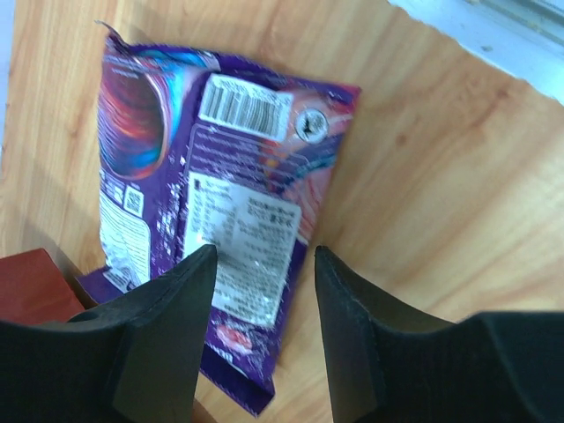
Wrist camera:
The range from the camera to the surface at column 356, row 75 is 12.9 centimetres.
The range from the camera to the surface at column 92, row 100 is 21.2 centimetres.
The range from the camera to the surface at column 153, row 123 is 14.8 centimetres.
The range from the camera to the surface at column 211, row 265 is 13.8 centimetres.
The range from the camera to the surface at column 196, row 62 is 14.2 centimetres.
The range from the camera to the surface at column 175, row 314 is 9.1 centimetres.
